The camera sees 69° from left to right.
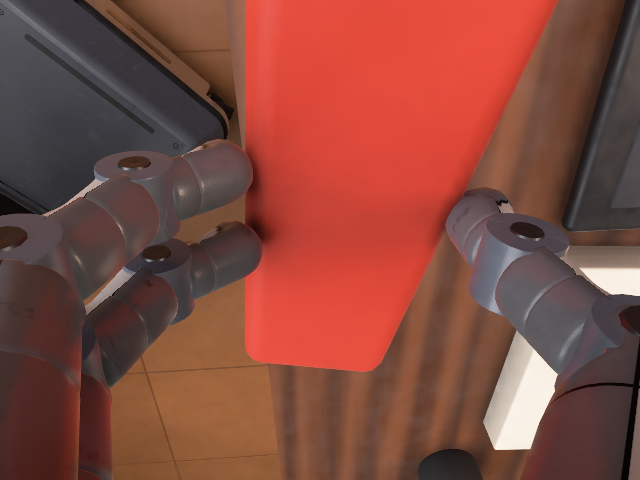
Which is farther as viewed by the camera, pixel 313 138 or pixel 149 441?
pixel 149 441

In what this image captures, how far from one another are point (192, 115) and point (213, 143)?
837 millimetres

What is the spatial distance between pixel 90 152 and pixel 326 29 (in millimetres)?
909

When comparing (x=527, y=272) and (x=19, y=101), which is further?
(x=19, y=101)

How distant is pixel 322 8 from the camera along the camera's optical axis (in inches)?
3.39

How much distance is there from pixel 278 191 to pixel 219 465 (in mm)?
1996

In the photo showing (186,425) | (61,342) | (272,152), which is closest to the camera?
(61,342)

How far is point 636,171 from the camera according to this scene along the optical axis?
14.52 inches

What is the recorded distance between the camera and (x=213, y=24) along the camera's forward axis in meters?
1.01

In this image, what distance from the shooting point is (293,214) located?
0.418 ft

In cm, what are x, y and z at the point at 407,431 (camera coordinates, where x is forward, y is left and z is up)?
(57.7, -10.8, -23.7)

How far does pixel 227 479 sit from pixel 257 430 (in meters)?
0.34

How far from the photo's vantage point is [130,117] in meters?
0.85

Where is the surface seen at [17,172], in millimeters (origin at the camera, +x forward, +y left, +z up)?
(890, 578, 129)

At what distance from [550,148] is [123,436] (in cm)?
181.1

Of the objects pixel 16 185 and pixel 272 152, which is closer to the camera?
pixel 272 152

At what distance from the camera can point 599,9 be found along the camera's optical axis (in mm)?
332

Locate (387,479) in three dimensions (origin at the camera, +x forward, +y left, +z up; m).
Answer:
(0.630, -0.091, -0.324)

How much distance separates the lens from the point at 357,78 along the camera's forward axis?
96 millimetres

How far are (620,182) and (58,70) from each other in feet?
2.77

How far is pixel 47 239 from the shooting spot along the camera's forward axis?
0.238 ft

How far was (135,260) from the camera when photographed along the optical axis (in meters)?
0.11

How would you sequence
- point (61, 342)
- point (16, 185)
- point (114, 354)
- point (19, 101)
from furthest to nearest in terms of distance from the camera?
point (16, 185) → point (19, 101) → point (114, 354) → point (61, 342)
